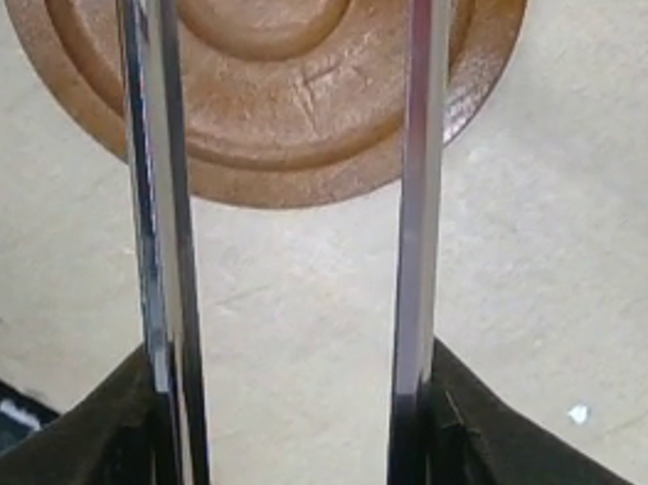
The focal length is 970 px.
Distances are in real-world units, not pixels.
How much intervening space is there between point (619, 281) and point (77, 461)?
17.5 cm

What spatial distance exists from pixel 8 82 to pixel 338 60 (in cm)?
8.0

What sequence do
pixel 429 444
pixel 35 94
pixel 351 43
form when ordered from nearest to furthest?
pixel 429 444
pixel 351 43
pixel 35 94

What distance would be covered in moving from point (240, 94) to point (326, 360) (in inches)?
3.21

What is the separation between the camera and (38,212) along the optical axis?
0.804ft

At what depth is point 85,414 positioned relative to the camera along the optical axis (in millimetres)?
106

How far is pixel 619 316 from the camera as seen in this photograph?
0.24 metres

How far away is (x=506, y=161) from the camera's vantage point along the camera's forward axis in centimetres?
22.4

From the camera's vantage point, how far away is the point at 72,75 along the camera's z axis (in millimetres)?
212

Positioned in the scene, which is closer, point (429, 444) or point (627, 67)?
point (429, 444)

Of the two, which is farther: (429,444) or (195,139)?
(195,139)

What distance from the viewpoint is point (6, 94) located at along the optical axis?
228 millimetres

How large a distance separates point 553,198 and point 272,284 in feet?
0.24

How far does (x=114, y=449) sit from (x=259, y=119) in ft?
0.42

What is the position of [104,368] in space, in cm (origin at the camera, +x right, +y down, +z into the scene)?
(-6.1, 3.5, 26.9)

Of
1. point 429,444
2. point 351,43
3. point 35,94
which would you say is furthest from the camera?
point 35,94

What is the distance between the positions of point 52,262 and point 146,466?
6.47 inches

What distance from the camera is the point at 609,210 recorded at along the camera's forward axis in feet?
0.75

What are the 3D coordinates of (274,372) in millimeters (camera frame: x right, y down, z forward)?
(-14, 36, 264)

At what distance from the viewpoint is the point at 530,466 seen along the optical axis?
0.09 metres

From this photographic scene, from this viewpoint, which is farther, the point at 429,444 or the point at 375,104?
the point at 375,104

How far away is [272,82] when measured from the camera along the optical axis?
0.694 feet

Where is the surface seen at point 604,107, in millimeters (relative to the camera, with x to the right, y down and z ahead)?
(62, -30, 215)
